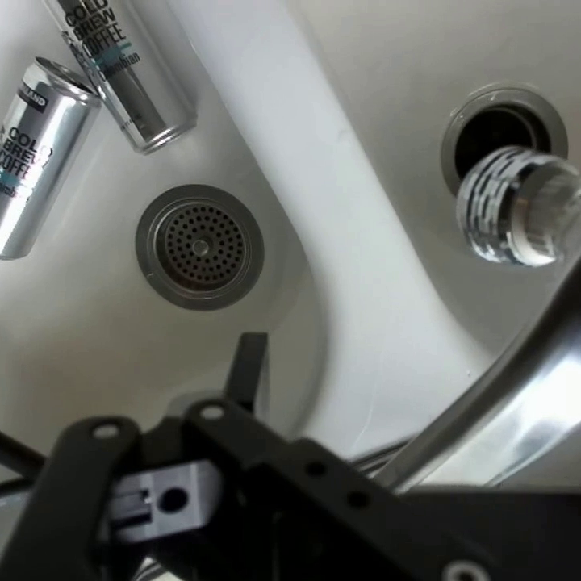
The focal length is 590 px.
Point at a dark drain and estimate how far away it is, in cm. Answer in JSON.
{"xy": [502, 133], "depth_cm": 55.1}
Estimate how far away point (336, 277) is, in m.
0.322
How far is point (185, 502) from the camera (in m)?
0.116
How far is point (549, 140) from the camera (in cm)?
54.9
